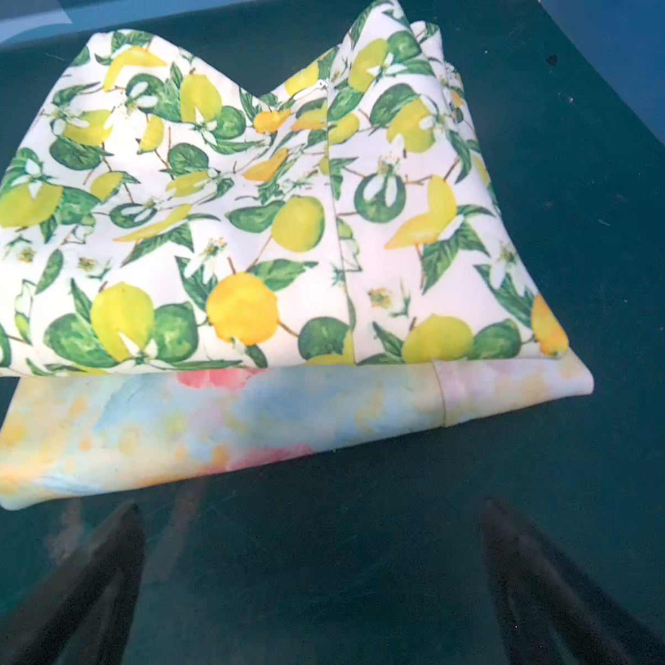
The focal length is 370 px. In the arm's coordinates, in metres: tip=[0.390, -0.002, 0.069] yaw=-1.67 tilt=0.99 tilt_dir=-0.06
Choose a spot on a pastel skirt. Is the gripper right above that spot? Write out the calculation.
Pastel skirt: at (229, 425)
Spot straight below the gripper: (309, 540)
Error right in the picture ≈ -0.027 m
Error up in the picture ≈ 0.033 m
Picture right, in the arm's axes = (cos(yaw), sin(yaw)) = (cos(-1.67), sin(-1.67)) = (-0.099, -0.995)
Picture up, in the arm's axes = (-sin(yaw), cos(yaw)) = (0.995, -0.099)
Move = error right × picture right + error up × picture up = -0.027 × (-0.099, -0.995) + 0.033 × (0.995, -0.099) = (0.036, 0.024) m
Target = tip + move = (0.390, -0.002) + (0.036, 0.024) = (0.426, 0.022) m
Distance to move = √(0.036² + 0.024²) = 0.043 m
Lined up (within 0.02 m)? 0.043 ≥ 0.02, so no
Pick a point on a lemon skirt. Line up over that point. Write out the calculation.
Lemon skirt: at (229, 231)
Spot straight below the gripper: (309, 540)
Error right in the picture ≈ -0.026 m
Error up in the picture ≈ 0.090 m
Picture right, in the arm's axes = (cos(yaw), sin(yaw)) = (cos(-1.67), sin(-1.67)) = (-0.099, -0.995)
Picture up, in the arm's axes = (-sin(yaw), cos(yaw)) = (0.995, -0.099)
Move = error right × picture right + error up × picture up = -0.026 × (-0.099, -0.995) + 0.090 × (0.995, -0.099) = (0.092, 0.017) m
Target = tip + move = (0.390, -0.002) + (0.092, 0.017) = (0.482, 0.015) m
Distance to move = √(0.092² + 0.017²) = 0.094 m
Lined up before the move (within 0.02 m)? 0.094 ≥ 0.02, so no
